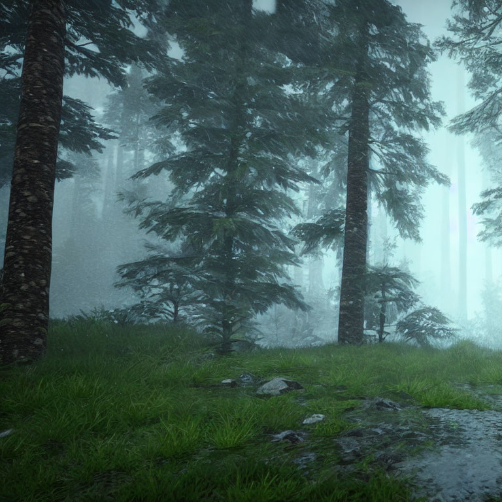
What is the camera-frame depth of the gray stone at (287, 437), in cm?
311.5
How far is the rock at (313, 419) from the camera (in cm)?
351.4
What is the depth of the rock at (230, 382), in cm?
484.8
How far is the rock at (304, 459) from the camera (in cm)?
264.6
